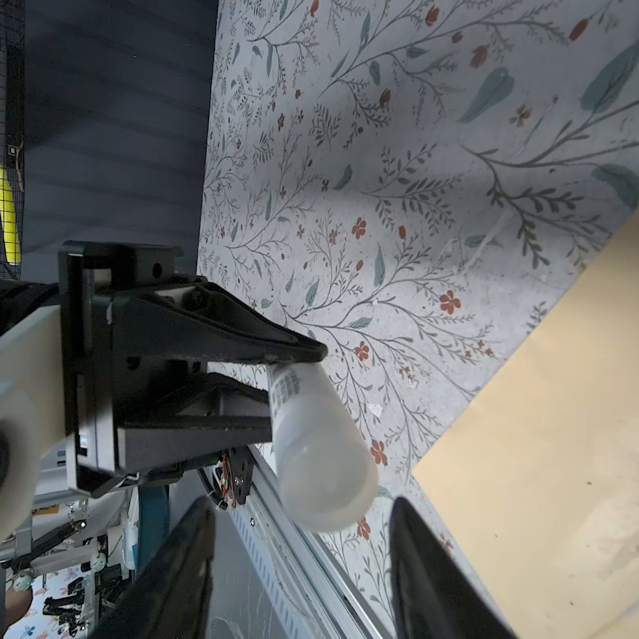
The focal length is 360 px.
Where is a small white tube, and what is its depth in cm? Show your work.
Location: (325, 464)
Opposite edges: (274, 451), (363, 441)
Apparent size = sqrt((363 - 274)^2 + (451 - 441)^2) = 90 px
Actual size ≈ 2.3 cm
Depth = focal length * actual size / apparent size = 360 * 2.3 / 90 = 9.2 cm
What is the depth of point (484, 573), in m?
0.205
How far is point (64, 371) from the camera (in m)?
0.145
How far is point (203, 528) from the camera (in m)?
0.080
